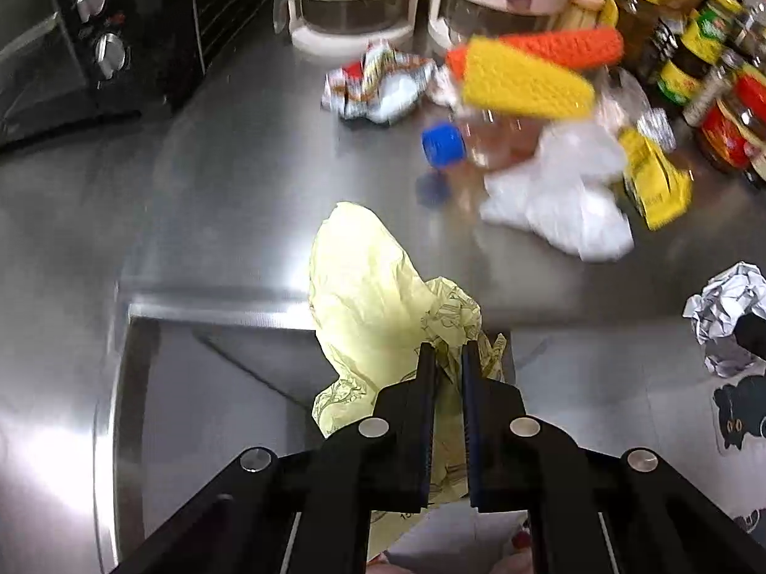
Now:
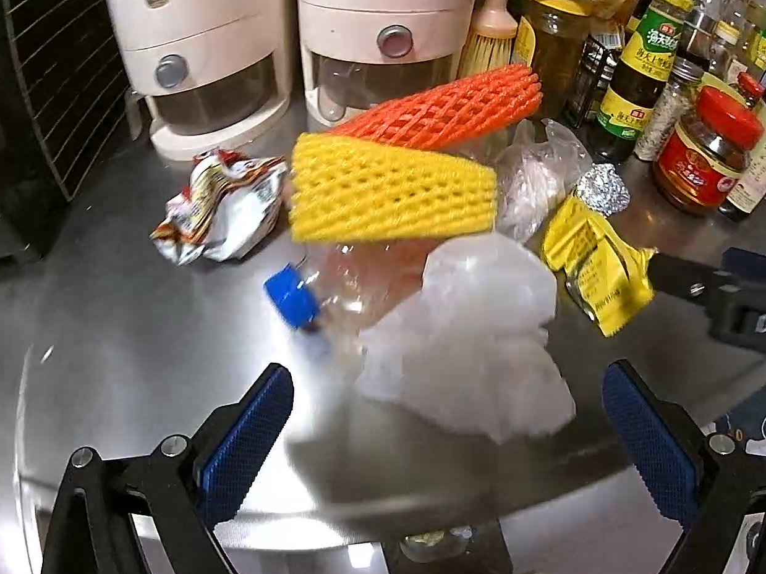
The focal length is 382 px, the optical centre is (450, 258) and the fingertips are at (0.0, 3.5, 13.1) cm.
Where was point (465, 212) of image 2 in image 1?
[576, 108]
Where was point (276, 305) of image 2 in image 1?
[437, 146]
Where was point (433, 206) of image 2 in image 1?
[558, 100]
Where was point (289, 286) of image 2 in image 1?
[450, 136]
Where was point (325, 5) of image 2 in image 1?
out of view
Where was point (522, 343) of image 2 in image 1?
[603, 192]
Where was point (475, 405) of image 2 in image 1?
[572, 229]
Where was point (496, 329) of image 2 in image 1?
[589, 178]
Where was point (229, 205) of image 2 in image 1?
[389, 83]
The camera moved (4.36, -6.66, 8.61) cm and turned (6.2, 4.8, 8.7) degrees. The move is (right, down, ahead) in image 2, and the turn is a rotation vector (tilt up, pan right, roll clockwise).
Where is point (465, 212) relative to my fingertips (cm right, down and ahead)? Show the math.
Match in image 1: (576, 108)
Lens distortion: too large to triangulate
Estimated depth ~ 16.4 cm
Right of the camera = (x - centre x) * depth / focal length = (465 - 450) * 16.4 / 382 = 0.6 cm
Down from the camera = (y - centre y) * depth / focal length = (212 - 258) * 16.4 / 382 = -2.0 cm
From the fingertips = (right, down, depth) - fingertips = (0.6, -2.0, 16.4) - (0.0, 3.5, 13.1) = (0.6, -5.5, 3.3) cm
Is that point where the fingertips would close? no
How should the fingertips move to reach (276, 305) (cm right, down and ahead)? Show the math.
Match in image 1: (437, 146)
Lens distortion: too large to triangulate
Estimated depth ~ 16.9 cm
Right of the camera ~ -8.3 cm
Down from the camera ~ 2.3 cm
From the fingertips = (right, down, depth) - fingertips = (-8.3, 2.3, 16.9) - (0.0, 3.5, 13.1) = (-8.3, -1.2, 3.8) cm
Is that point where the fingertips would close? no
